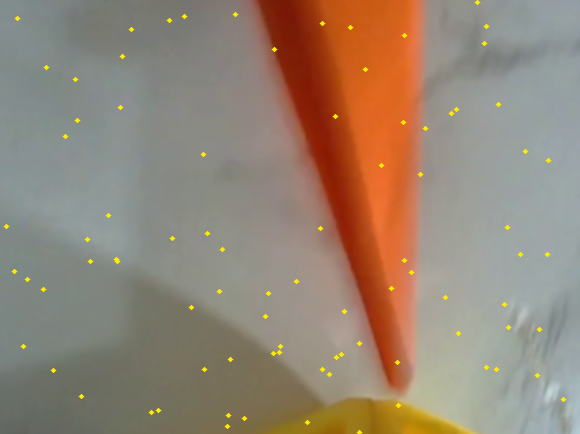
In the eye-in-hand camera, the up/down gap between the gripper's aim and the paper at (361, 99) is 51 mm up.
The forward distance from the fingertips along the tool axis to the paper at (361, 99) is 16 mm.
